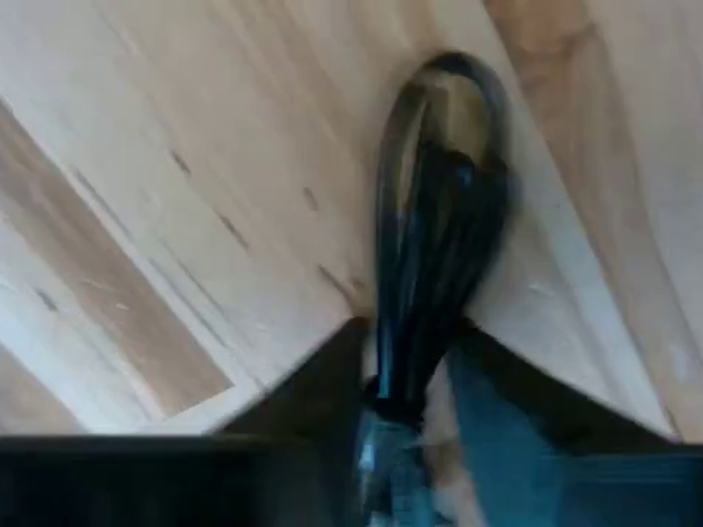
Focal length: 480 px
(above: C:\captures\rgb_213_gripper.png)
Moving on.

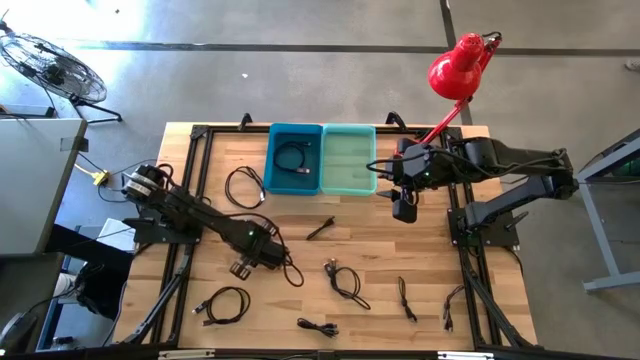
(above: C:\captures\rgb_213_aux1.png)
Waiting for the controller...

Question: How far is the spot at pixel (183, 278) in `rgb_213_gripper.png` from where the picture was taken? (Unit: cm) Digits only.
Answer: 11

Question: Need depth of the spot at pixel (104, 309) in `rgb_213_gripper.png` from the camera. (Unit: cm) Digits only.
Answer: 11

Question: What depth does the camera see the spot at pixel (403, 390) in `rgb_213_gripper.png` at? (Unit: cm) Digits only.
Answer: 10

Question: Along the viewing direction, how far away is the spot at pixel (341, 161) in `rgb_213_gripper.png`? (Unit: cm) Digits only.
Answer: 9

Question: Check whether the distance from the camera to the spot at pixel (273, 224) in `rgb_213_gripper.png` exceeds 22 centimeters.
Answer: nope

